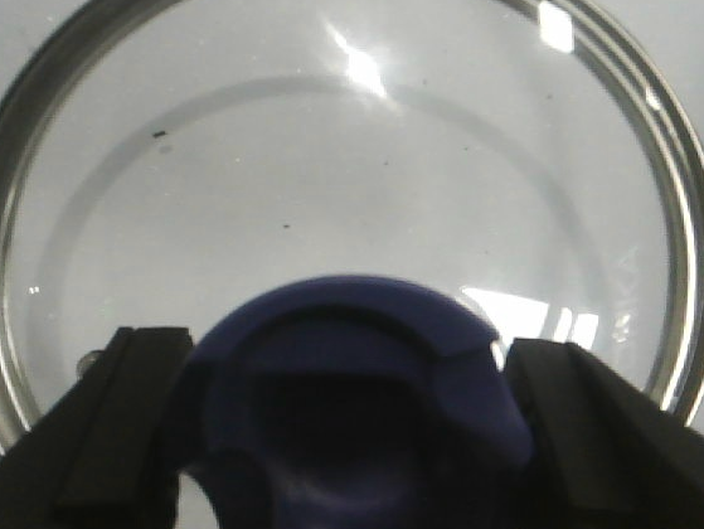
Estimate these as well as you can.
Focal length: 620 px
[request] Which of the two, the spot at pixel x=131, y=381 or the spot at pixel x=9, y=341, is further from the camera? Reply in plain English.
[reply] The spot at pixel x=9, y=341 sits farther back.
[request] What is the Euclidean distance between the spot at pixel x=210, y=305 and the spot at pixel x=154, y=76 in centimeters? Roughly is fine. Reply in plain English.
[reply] ~6 cm
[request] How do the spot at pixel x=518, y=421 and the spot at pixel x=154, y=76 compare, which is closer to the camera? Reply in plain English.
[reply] The spot at pixel x=518, y=421.
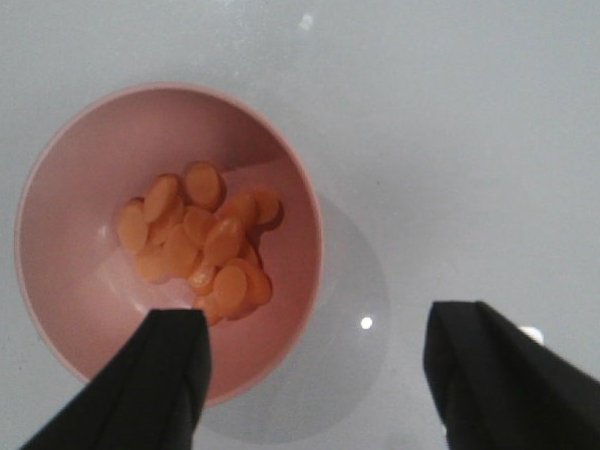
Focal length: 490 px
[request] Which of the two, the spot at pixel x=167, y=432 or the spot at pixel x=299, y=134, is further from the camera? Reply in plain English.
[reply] The spot at pixel x=299, y=134 sits farther back.
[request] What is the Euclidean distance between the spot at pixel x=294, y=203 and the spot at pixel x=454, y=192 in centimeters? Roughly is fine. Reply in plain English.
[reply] ~8 cm
